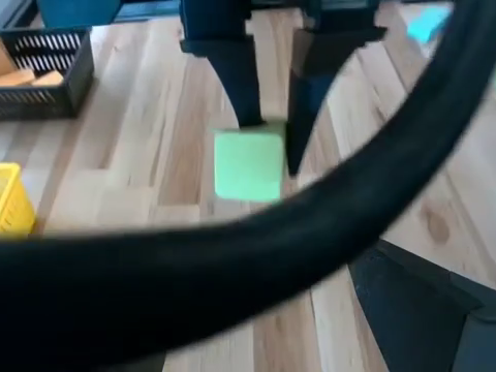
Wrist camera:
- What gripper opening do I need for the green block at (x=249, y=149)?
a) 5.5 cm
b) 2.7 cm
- b
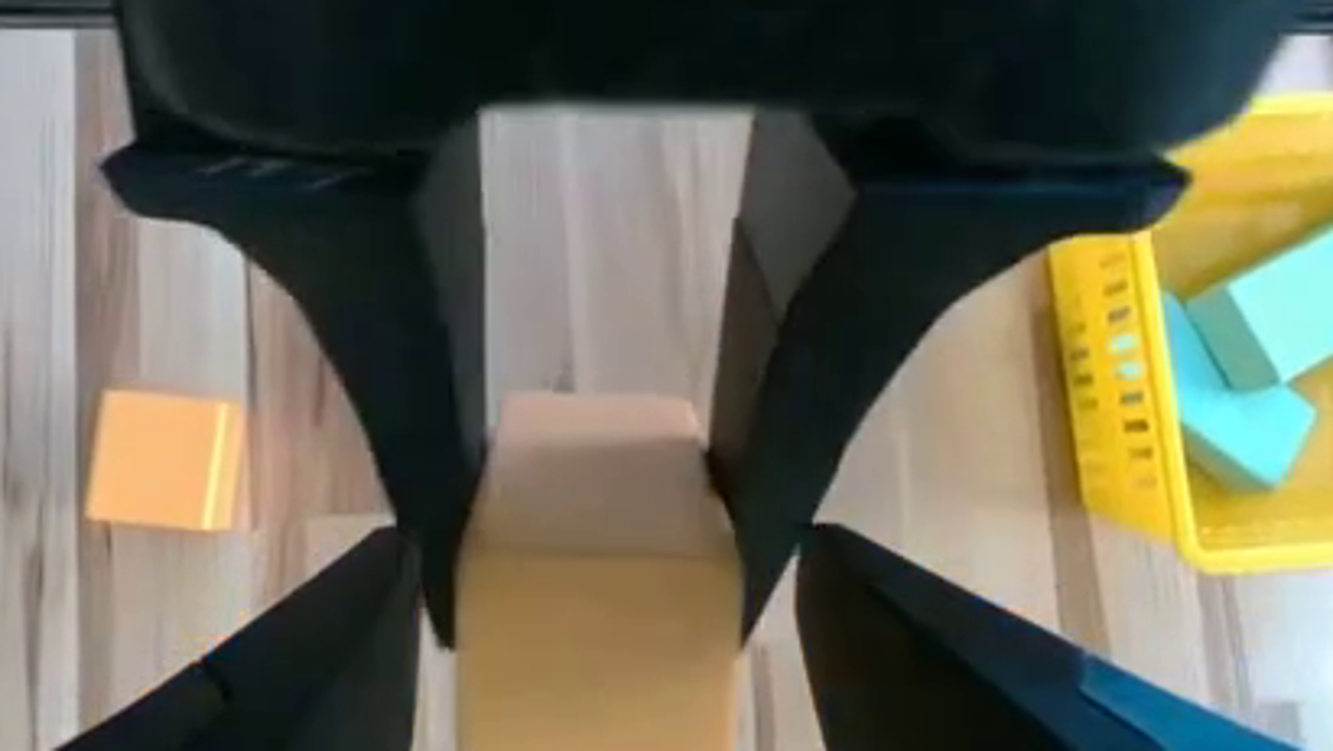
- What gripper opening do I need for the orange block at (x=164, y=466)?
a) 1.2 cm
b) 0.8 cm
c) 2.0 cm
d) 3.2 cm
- d
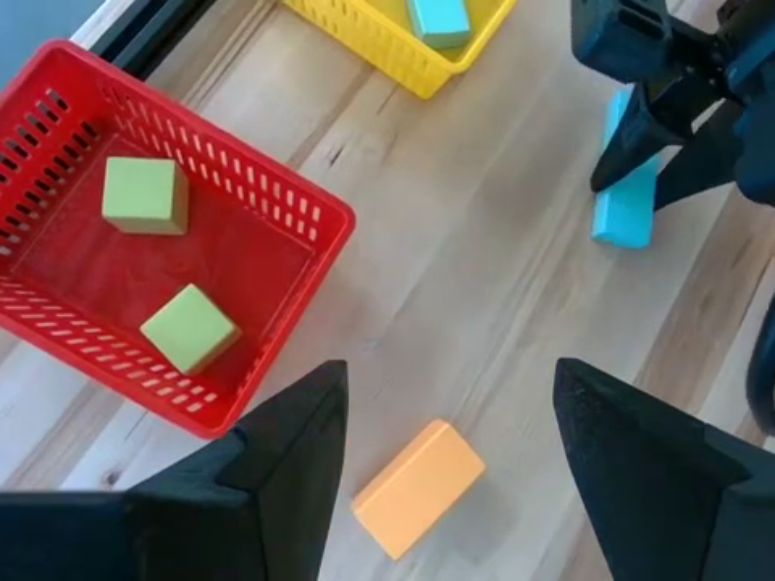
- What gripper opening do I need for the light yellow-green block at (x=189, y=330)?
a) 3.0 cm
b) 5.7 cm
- a
